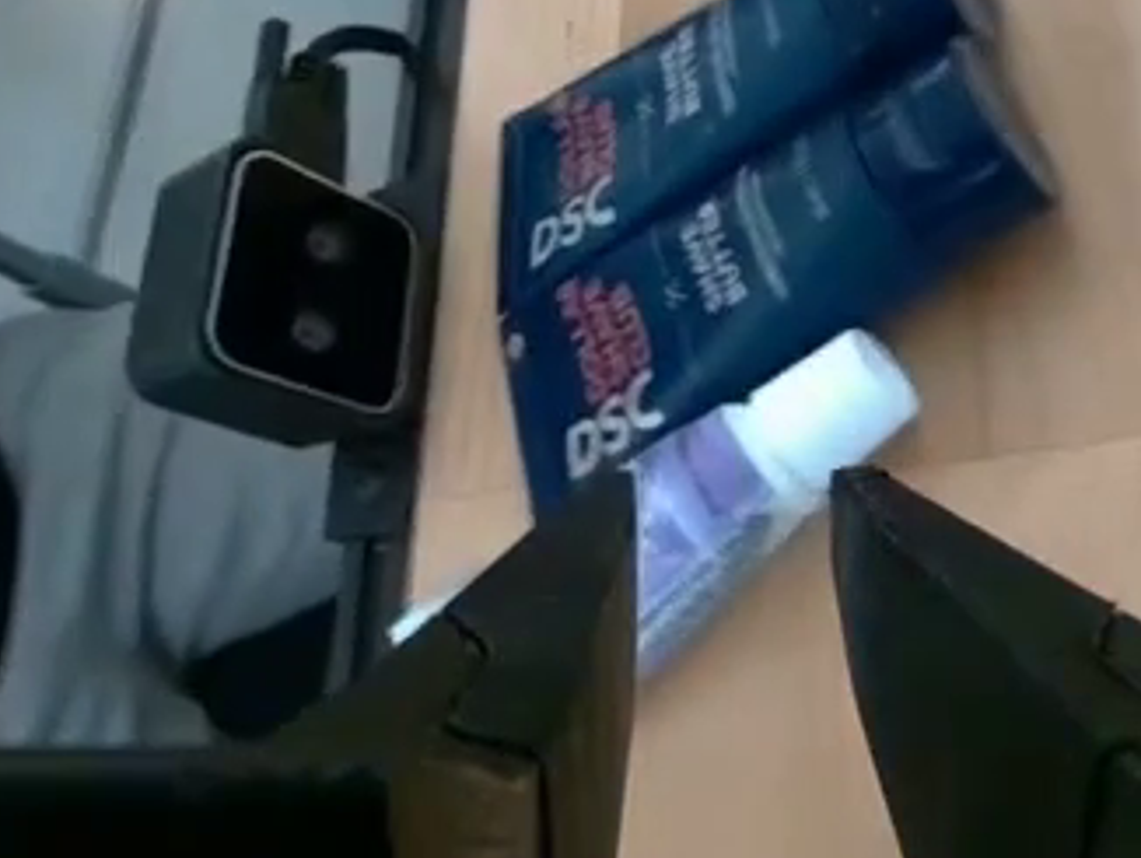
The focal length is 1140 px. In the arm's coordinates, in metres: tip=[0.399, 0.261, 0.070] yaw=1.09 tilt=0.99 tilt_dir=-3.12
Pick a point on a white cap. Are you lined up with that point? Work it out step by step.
White cap: at (831, 407)
Spot straight below the gripper: (973, 625)
Gap right in the image: about -0.009 m
Gap up in the image: about 0.027 m
Image right, in the arm's axes = (cos(yaw), sin(yaw)) = (cos(1.09), sin(1.09)) = (0.462, 0.887)
Image up, in the arm's axes = (-sin(yaw), cos(yaw)) = (-0.887, 0.462)
Move = gap right * image right + gap up * image up = -0.009 * (0.462, 0.887) + 0.027 * (-0.887, 0.462) = (-0.028, 0.004) m
New position = tip + move = (0.399, 0.261) + (-0.028, 0.004) = (0.371, 0.265) m
Distance to move = sqrt((-0.028)^2 + 0.004^2) = 0.028 m
Lined up (within 0.02 m)? 0.028 >= 0.02, so no
